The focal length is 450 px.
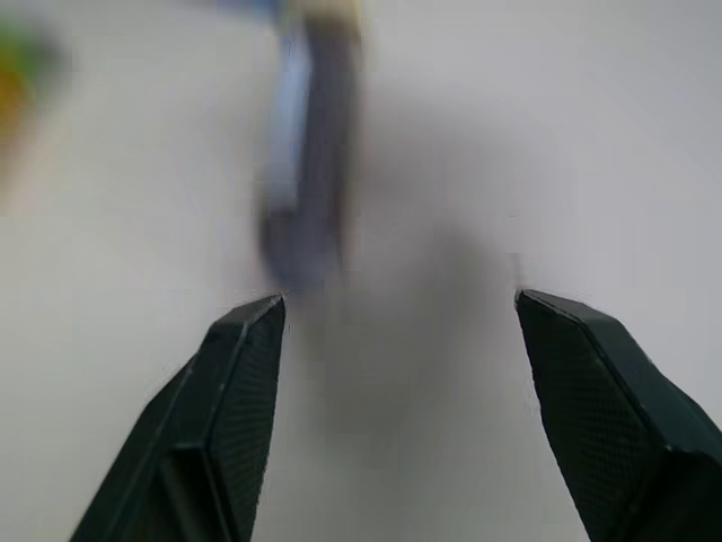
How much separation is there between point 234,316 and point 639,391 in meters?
0.065

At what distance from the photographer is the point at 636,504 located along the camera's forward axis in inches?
2.37

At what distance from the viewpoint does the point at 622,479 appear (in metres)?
0.063

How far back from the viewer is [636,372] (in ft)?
0.211

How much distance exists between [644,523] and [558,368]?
26mm

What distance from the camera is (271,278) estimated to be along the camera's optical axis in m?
0.132

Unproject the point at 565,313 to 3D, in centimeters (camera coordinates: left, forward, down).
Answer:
(-3.8, 7.9, 0.8)

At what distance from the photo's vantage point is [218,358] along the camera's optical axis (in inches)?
2.70

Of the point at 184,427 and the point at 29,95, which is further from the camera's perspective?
the point at 29,95

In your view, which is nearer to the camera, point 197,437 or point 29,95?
point 197,437

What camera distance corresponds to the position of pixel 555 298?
0.090 m

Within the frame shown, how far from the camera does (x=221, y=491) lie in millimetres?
62

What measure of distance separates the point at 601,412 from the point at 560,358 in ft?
0.048

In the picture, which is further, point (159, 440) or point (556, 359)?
point (556, 359)

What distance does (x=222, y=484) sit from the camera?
0.062m

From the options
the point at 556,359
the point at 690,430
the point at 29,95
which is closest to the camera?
the point at 690,430

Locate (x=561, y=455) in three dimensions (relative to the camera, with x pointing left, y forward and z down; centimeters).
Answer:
(-3.7, 8.0, 3.4)

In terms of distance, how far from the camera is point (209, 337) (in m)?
0.073

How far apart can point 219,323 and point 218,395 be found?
1.6cm

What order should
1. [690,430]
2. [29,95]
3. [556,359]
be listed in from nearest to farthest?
[690,430] < [556,359] < [29,95]

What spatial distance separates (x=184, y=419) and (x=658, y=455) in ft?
0.204

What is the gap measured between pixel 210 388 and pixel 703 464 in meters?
0.065

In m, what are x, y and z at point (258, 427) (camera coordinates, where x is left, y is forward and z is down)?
(0.017, 0.077, 0.027)
